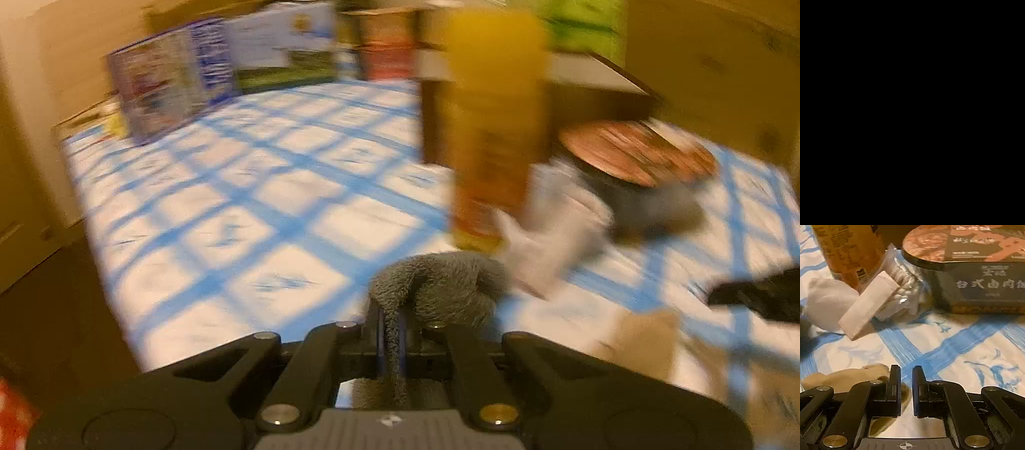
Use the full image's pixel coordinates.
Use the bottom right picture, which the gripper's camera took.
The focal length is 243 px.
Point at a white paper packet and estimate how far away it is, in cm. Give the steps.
Pixel: (870, 303)
Edge pixels: (844, 331), (891, 277)
Span in the image = sqrt((891 - 844)**2 + (331 - 277)**2) = 72 px
Actual span ~ 9.0 cm
Distance from the camera = focal length * actual span / span in the image = 243 * 9.0 / 72 = 30.4 cm
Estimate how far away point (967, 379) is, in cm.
21.9
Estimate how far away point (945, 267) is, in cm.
22.9
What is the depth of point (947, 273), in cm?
23.8
